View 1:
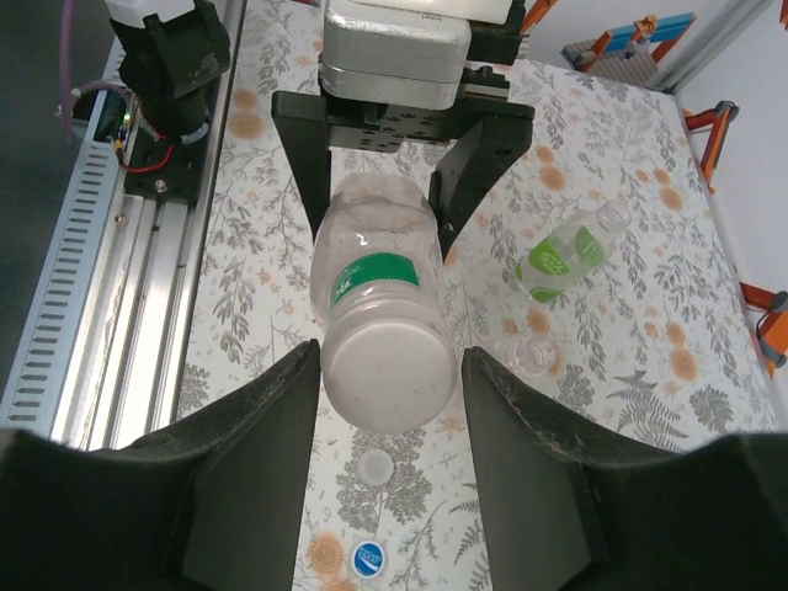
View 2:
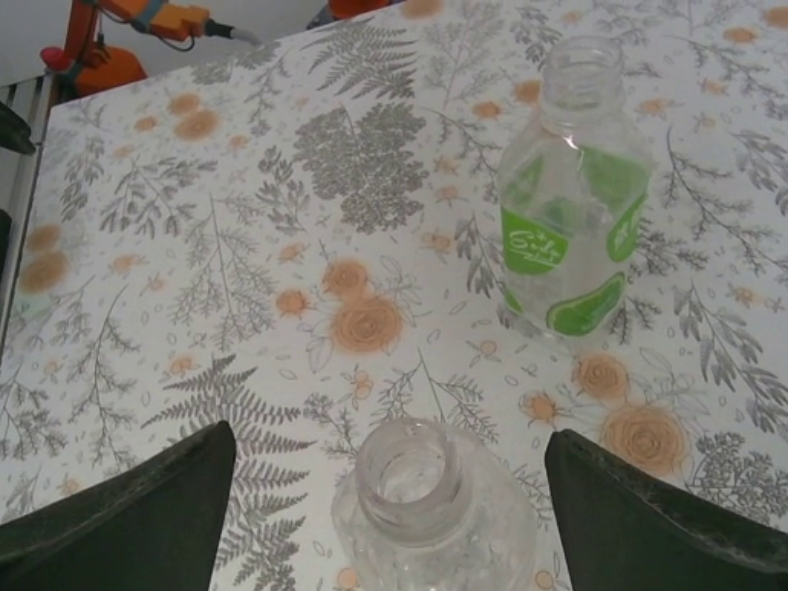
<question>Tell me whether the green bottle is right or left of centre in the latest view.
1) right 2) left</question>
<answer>1</answer>
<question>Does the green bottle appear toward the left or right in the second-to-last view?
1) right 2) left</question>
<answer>1</answer>
